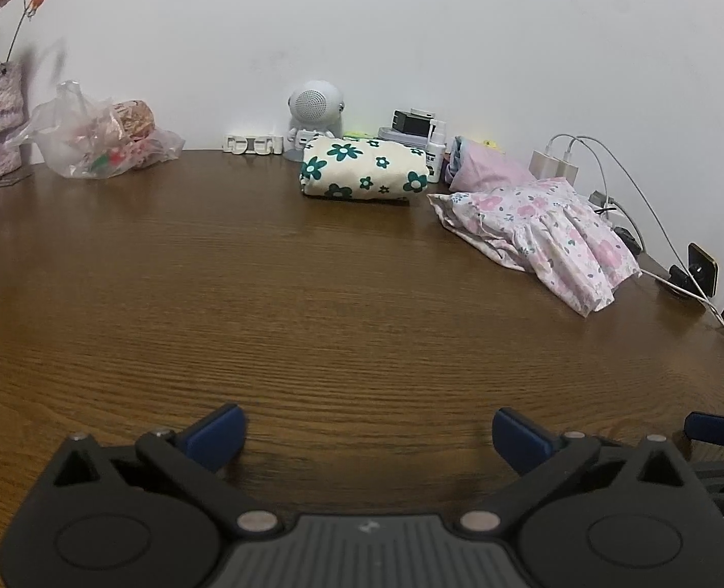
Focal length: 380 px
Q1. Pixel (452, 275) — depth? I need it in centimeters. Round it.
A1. The camera is 30 centimeters from pixel (452, 275).

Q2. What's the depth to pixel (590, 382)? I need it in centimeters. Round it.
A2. It's 21 centimeters away.

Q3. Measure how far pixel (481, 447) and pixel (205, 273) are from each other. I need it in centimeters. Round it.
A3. They're about 21 centimeters apart.

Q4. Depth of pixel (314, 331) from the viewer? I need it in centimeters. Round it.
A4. About 21 centimeters from the camera.

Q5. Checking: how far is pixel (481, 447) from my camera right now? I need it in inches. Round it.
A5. About 6 inches from the camera.

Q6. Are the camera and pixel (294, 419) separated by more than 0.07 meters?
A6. yes

